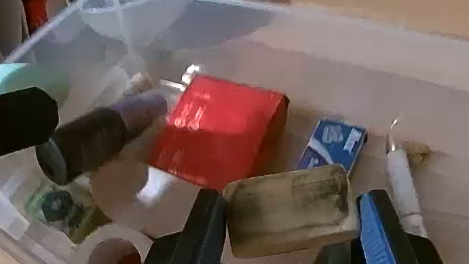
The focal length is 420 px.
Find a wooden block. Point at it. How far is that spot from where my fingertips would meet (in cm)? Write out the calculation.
Where the fingertips would meet: at (293, 214), depth ≈ 12.9 cm
Wooden block: at (294, 210), depth ≈ 12.3 cm
Ahead = object depth − fingertip depth = 12.3 − 12.9 = -0.6 cm
Right of the fingertips ≈ 0.0 cm
Down from the fingertips ≈ -0.3 cm
Distance = √(ahead² + right² + down²) = √((-0.6)² + 0.0² + (-0.3)²) = 0.7 cm
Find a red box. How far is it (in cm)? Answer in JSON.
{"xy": [222, 130], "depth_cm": 20.9}
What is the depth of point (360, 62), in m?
0.202
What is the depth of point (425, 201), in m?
0.201
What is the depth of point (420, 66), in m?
0.190
